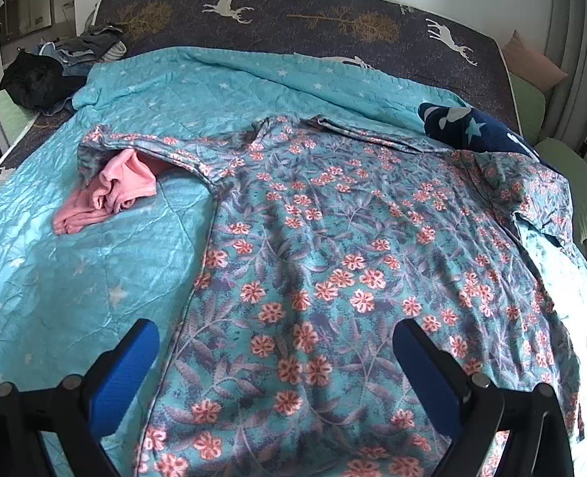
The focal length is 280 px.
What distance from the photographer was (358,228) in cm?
26.8

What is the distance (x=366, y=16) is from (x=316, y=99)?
0.588 metres

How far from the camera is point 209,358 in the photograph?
0.164 metres

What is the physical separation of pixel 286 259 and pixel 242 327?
0.068 m

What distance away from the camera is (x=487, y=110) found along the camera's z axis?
810mm

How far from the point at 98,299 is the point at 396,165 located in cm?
40.5

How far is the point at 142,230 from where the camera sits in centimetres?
25.9

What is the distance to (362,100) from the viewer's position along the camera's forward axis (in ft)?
2.293

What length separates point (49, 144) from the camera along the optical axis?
549 millimetres

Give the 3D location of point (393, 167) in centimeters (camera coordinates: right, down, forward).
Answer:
(14.6, -10.3, 37.8)

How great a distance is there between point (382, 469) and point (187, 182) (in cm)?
32.9

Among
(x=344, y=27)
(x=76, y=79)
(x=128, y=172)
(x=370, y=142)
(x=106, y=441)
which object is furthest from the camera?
(x=344, y=27)

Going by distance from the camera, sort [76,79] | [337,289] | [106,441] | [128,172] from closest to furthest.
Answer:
[106,441] < [337,289] < [128,172] < [76,79]

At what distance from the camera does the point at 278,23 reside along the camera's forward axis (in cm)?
82.8

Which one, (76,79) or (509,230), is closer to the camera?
(509,230)

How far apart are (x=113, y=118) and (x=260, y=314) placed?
27.52 inches

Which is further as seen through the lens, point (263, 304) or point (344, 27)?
point (344, 27)

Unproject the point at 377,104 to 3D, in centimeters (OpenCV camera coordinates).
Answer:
(24.4, -37.7, 70.2)

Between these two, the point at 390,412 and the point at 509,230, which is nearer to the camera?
the point at 390,412

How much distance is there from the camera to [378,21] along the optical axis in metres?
0.835

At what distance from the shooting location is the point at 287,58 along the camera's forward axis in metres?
0.744

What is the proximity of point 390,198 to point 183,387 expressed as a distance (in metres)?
0.291

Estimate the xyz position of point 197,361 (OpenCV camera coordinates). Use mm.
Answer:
(-61, 80, 161)
